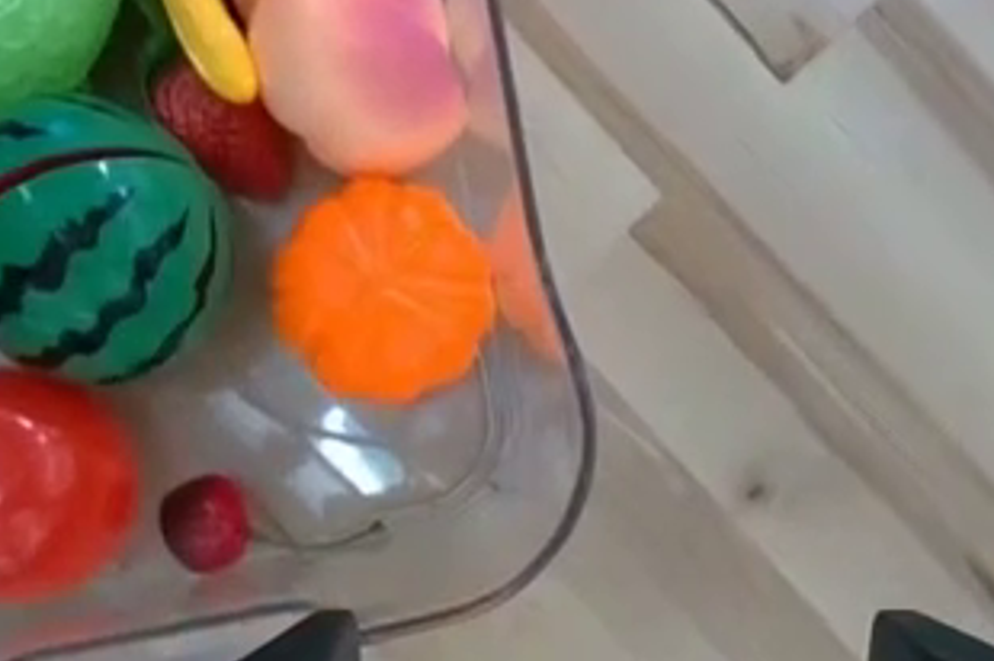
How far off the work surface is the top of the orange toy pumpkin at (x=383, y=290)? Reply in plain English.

Its top is 1.6 inches up.

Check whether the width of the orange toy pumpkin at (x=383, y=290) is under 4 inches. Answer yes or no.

yes

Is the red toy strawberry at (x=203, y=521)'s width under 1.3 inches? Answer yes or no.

yes

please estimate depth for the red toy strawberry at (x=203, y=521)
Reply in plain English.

Looks like 9.8 inches.

